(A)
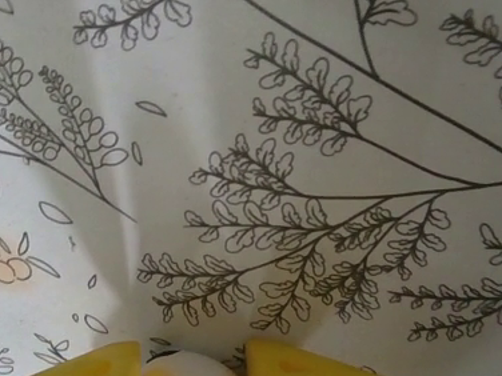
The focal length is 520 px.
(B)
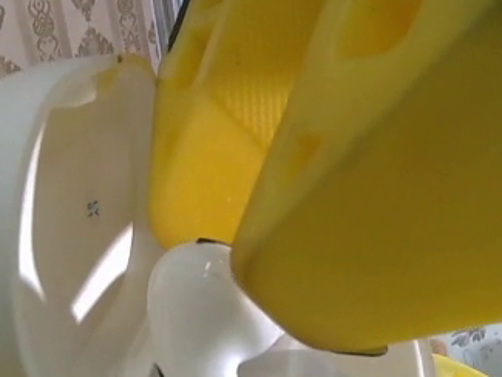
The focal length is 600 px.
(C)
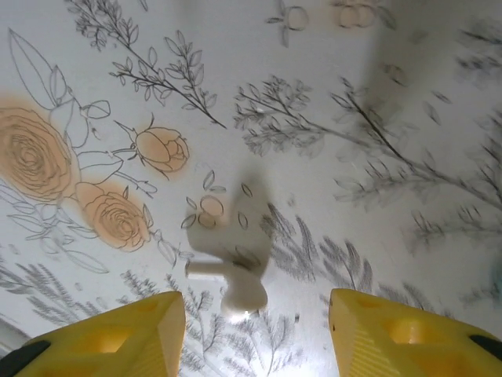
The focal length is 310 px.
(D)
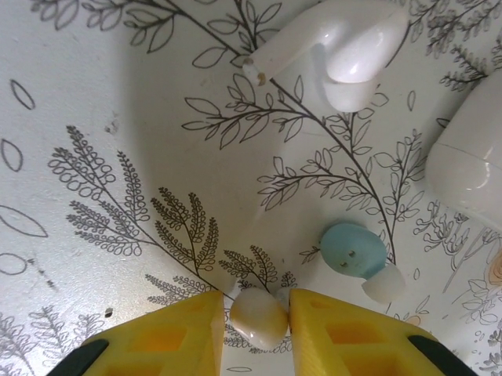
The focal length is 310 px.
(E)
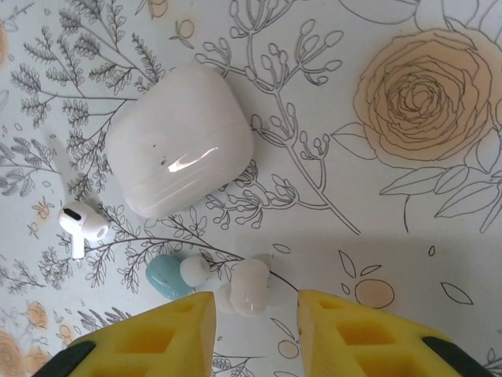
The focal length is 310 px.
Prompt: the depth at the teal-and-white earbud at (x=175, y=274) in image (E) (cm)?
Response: 12.8 centimeters

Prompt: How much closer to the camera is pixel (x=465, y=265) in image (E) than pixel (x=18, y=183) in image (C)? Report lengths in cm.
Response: 3.1 centimeters

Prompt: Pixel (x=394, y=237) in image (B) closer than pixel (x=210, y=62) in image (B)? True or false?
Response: True

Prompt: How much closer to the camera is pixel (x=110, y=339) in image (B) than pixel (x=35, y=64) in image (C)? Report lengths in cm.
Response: 2.6 centimeters

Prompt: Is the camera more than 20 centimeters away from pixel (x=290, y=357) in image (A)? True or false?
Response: False

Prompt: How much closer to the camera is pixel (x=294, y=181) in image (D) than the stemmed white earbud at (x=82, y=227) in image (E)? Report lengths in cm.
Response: 6.2 centimeters

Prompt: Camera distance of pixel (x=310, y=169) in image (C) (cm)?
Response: 9.5 centimeters

